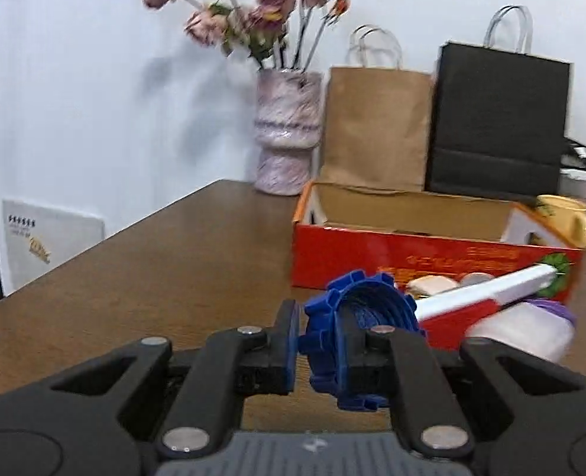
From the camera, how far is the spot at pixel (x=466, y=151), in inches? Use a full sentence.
Looking through the camera, the spot at pixel (x=466, y=151) is about 29.4 inches away.
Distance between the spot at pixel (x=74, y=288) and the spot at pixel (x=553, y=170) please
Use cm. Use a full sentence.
A straight line from the spot at pixel (x=74, y=288) to the spot at pixel (x=553, y=170) would be 78.7 centimeters long.
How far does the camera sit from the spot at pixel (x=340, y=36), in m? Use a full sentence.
The range from the camera to the spot at pixel (x=340, y=36) is 0.837 meters.
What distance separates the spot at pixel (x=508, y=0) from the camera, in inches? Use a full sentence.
Relative to the camera, the spot at pixel (x=508, y=0) sits at a depth of 28.8 inches.
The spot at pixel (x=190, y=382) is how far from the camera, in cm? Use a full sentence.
Along the camera's viewing axis, the spot at pixel (x=190, y=382) is 8.1 centimeters out.
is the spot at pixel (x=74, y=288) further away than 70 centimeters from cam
no
